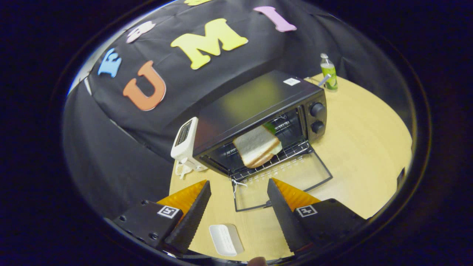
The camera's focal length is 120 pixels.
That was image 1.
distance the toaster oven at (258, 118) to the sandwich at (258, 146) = 9.9 centimeters
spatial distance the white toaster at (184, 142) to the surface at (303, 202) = 38.5 centimeters
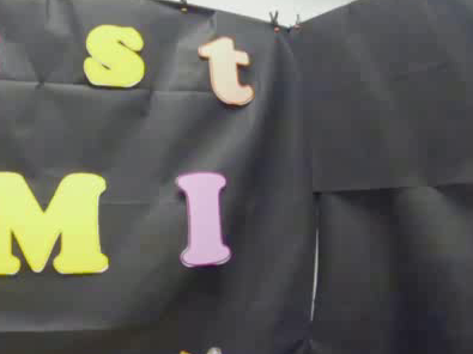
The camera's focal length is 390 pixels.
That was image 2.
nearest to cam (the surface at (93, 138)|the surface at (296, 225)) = The surface at (93, 138)
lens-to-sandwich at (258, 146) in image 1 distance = 29.4 centimeters
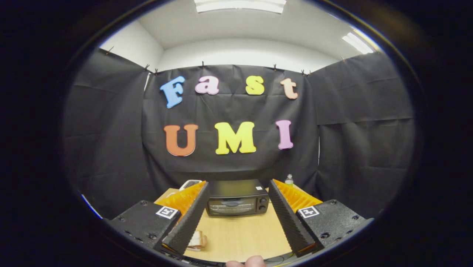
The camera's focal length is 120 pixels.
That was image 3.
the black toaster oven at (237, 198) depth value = 53.3 centimeters
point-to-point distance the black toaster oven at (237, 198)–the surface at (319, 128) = 114.5 centimeters
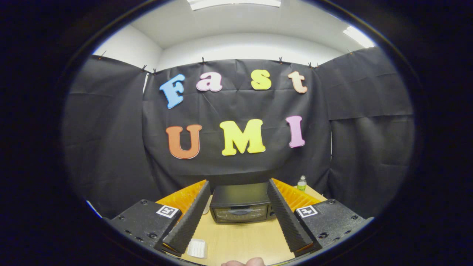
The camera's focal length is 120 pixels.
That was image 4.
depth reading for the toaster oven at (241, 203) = 47.0 centimeters
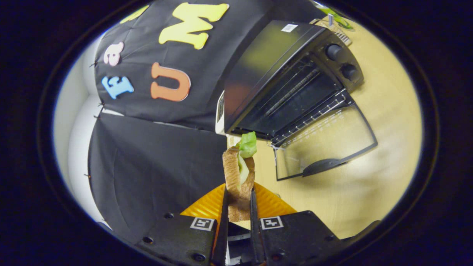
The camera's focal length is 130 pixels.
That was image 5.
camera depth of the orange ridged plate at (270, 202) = 9.0 centimeters
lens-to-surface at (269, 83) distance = 18.0 centimeters
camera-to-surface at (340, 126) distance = 21.8 centimeters
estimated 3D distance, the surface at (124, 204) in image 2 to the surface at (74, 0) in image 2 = 79.4 centimeters
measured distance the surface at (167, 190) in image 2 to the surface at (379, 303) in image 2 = 76.3 centimeters
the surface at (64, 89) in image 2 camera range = 102.9 centimeters
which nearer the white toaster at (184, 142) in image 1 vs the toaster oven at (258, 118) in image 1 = The toaster oven
